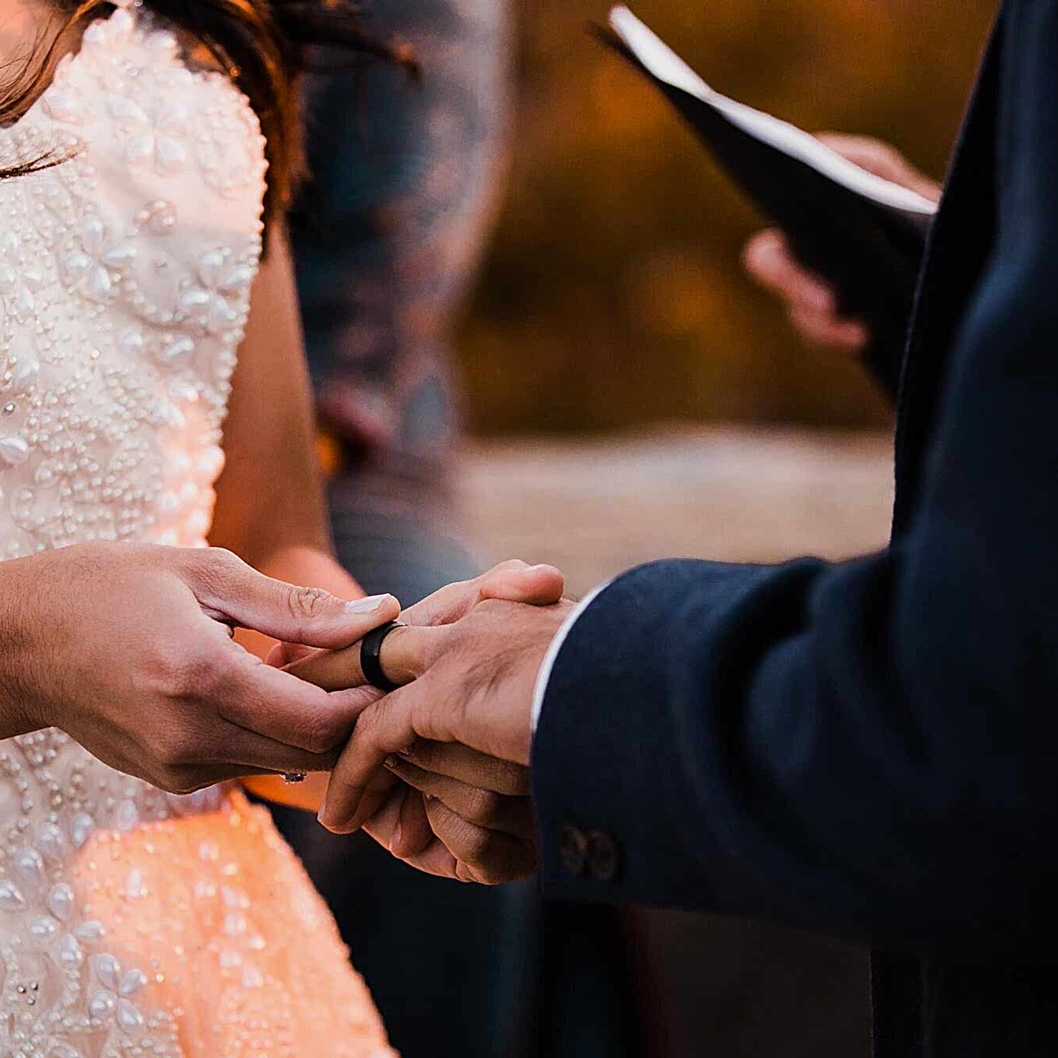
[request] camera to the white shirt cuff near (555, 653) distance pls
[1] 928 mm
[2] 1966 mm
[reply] 1
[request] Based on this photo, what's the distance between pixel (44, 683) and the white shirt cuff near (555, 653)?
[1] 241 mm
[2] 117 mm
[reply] 1
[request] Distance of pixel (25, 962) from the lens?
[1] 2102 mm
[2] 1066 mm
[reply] 2
